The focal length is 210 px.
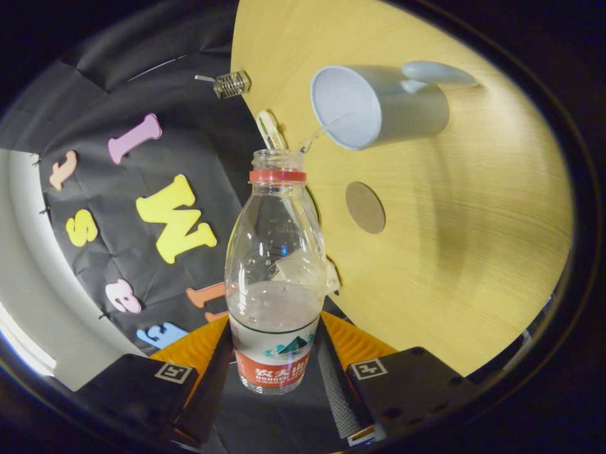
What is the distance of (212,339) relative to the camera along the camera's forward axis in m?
0.095

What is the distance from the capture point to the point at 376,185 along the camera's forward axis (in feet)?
0.949

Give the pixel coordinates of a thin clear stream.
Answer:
(317, 136)

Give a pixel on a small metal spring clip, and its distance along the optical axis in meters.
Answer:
(231, 84), 0.417 meters

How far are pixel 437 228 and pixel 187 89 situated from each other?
41.24 inches

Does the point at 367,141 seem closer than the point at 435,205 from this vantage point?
Yes

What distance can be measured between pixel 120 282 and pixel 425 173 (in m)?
1.258

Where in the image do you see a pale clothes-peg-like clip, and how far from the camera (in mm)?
(270, 129), 485 mm

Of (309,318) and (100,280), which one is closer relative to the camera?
(309,318)

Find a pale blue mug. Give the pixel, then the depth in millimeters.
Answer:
(375, 107), 100 millimeters

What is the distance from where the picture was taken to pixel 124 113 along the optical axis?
0.550m

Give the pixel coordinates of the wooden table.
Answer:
[461, 252]

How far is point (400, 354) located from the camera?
0.072m

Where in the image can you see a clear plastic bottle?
(274, 272)

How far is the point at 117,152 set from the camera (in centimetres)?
59.7

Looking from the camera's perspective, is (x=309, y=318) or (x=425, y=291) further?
(x=425, y=291)

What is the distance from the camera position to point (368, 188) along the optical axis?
309 mm

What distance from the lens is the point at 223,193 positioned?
0.752 m

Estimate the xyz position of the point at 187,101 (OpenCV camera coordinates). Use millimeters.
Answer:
(-470, -646, 632)

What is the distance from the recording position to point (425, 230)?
23.6cm

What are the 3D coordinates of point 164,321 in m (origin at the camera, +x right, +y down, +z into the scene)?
(-0.723, 0.584, 0.812)

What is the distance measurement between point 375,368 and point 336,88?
0.607 feet

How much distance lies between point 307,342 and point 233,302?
56 mm
